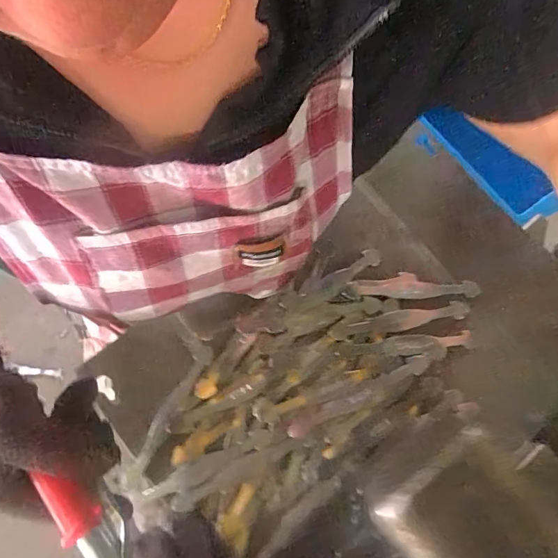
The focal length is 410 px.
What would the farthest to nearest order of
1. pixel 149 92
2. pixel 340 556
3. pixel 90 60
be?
pixel 340 556 > pixel 149 92 > pixel 90 60

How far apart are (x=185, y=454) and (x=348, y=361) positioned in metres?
0.179

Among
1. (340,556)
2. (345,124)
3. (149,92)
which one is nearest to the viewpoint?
(149,92)

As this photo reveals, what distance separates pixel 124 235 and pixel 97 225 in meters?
0.016

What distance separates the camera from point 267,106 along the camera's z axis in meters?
0.232

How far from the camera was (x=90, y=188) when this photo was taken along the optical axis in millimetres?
228

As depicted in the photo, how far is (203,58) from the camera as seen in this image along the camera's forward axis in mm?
211

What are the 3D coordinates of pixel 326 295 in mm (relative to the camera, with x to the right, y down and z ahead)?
(50, 17, 425)

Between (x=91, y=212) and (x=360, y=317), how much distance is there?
0.278 metres

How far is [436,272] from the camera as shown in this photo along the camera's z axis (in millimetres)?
442

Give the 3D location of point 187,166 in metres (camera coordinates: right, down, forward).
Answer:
(-0.050, -0.062, 0.227)

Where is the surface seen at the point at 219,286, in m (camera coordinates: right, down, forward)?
(-0.048, 0.006, 0.330)

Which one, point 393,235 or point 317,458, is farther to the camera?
point 393,235

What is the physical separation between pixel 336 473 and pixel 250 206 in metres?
0.265

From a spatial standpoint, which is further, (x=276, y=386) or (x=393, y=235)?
(x=393, y=235)

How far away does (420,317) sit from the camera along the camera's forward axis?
1.390ft

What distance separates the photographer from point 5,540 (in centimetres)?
119.8

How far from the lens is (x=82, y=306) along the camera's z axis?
30.1 centimetres

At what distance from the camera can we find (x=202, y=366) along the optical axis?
40.6 cm

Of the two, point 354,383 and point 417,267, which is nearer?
point 354,383

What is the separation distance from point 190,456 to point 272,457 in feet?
0.254

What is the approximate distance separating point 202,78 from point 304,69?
55 millimetres

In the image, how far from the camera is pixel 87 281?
27.4 cm
